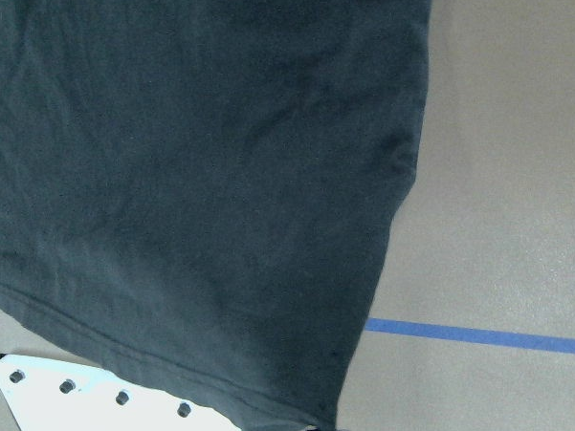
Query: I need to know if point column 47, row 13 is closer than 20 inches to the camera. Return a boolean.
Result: True
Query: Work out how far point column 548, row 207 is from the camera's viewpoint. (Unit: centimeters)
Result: 21.9 centimeters.
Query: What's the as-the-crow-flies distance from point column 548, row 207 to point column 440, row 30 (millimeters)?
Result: 102 millimeters.
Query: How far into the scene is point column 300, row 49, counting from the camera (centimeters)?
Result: 22.0 centimeters.
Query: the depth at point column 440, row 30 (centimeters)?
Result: 20.3 centimeters.
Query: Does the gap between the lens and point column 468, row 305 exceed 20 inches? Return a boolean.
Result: False
